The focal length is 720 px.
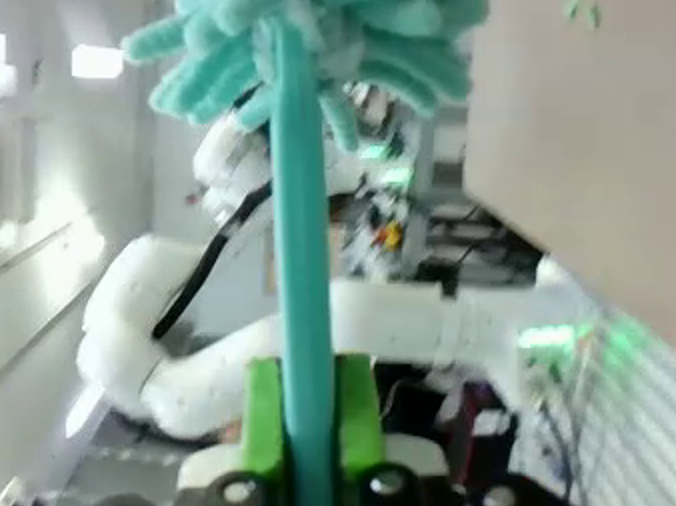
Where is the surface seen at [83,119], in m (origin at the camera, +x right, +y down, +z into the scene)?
(-1.657, -0.865, 4.421)

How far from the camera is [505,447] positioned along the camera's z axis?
7.528ft

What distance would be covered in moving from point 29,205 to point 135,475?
185.8cm

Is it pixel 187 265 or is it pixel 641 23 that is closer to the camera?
pixel 641 23

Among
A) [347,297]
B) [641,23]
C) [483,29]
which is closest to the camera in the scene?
[641,23]

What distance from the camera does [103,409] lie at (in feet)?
16.81

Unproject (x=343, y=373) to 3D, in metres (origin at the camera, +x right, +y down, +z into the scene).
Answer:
(0.001, 0.023, 0.134)

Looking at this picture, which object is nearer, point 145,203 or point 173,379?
point 173,379

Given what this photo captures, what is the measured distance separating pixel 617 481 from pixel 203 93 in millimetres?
854

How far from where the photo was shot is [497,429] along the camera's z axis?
7.518 ft

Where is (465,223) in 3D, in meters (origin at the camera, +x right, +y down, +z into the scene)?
(0.477, -0.109, 2.668)

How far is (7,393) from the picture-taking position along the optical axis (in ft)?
11.21

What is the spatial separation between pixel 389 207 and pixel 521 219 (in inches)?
68.86

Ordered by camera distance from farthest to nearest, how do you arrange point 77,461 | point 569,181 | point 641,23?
point 77,461 > point 569,181 > point 641,23

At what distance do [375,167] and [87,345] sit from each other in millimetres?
1653

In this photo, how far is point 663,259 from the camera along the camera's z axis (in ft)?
1.71

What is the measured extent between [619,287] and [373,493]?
552 mm

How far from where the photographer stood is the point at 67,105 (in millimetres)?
4090

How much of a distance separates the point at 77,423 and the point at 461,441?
3.06m

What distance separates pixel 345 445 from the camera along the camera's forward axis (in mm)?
118

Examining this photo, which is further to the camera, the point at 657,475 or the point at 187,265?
the point at 187,265

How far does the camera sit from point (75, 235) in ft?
14.54

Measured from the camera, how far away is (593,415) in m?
0.92
